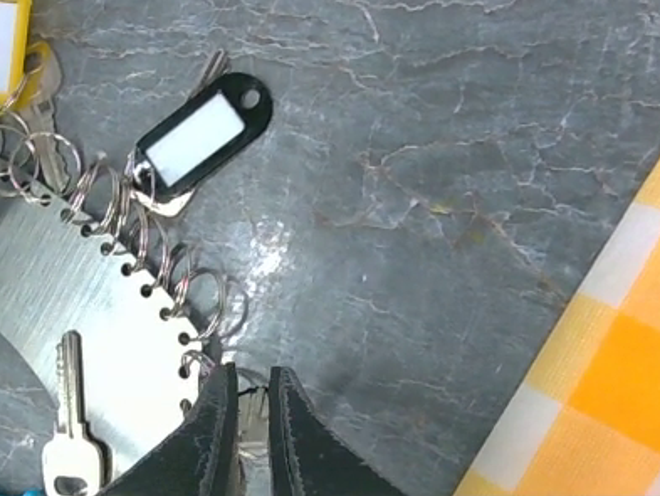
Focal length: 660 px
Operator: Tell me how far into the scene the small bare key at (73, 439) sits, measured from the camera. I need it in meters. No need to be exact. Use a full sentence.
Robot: From the lens, the small bare key at (73, 439) is about 0.20 m away.
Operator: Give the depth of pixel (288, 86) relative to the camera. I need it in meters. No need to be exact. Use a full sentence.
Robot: The estimated depth of pixel (288, 86) from the camera is 0.20 m.
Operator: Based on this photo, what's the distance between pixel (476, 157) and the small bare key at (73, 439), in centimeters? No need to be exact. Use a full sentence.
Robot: The 3D distance between pixel (476, 157) and the small bare key at (73, 439) comes to 15 cm.
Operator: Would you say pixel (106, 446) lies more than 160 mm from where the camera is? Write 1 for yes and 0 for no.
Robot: 1
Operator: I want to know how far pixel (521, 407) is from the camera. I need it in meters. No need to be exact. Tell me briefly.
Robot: The z-distance from the camera to pixel (521, 407) is 0.17 m.
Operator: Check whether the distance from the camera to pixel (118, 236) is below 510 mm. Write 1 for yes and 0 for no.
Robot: 1
